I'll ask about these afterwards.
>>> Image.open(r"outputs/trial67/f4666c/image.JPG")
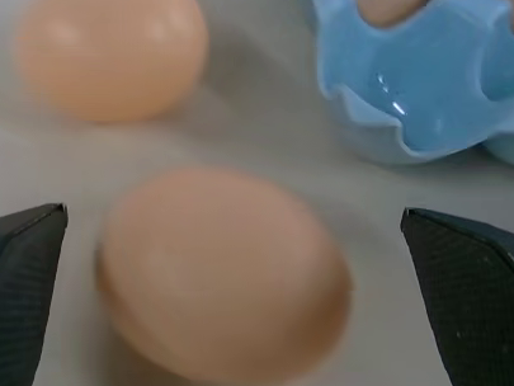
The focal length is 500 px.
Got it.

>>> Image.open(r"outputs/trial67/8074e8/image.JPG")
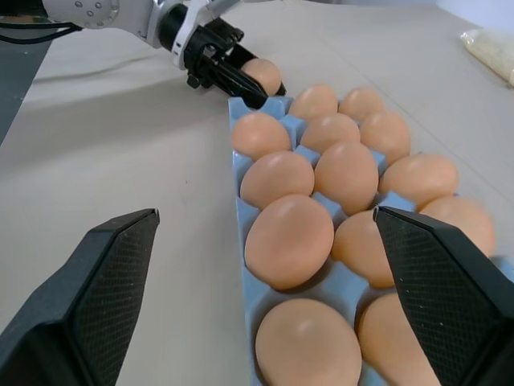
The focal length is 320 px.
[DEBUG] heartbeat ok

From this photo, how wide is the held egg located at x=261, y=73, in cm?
approximately 3.8 centimetres

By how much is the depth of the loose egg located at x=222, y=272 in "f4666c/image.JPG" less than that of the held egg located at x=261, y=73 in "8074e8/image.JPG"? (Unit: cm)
23.1 centimetres

